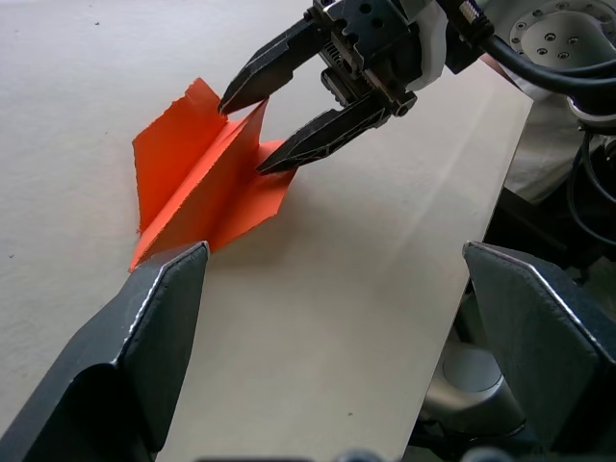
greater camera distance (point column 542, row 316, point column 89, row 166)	Point column 89, row 166.
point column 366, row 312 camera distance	21.4 centimetres.
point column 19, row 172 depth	17.5 centimetres.
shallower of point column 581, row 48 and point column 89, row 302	Point column 89, row 302.
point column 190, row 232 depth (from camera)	18.0 centimetres.
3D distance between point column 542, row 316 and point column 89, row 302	15.8 centimetres.
